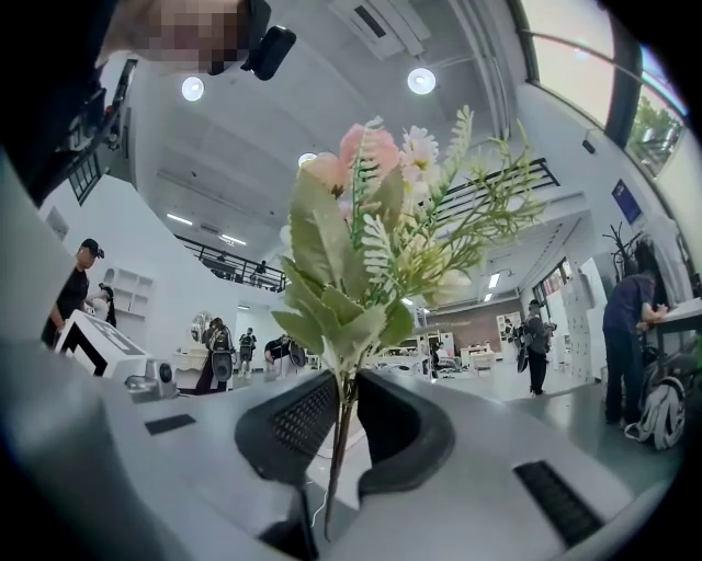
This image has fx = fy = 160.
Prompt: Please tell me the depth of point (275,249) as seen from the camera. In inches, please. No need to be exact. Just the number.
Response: 280

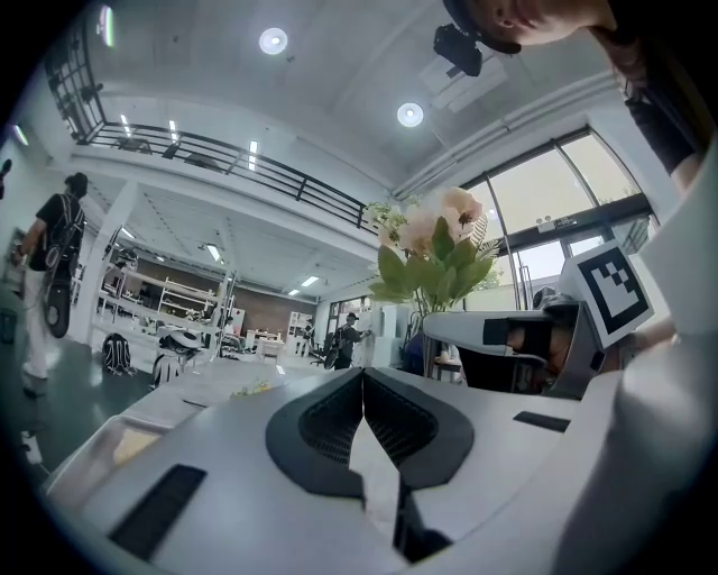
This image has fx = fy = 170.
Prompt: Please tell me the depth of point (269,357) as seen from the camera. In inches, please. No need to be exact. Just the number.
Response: 145

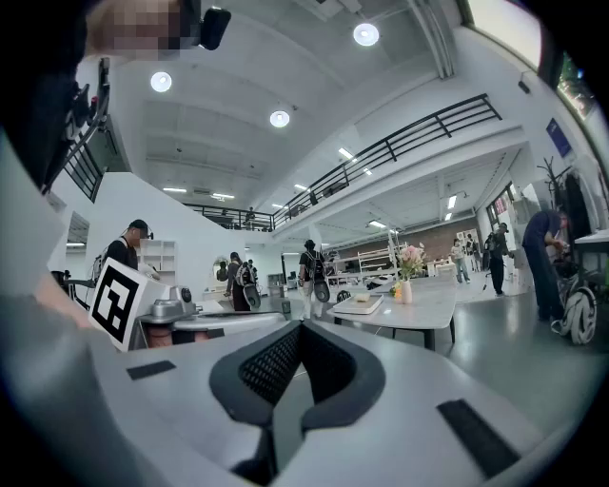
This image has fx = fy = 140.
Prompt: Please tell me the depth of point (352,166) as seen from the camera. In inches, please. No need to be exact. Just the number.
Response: 128

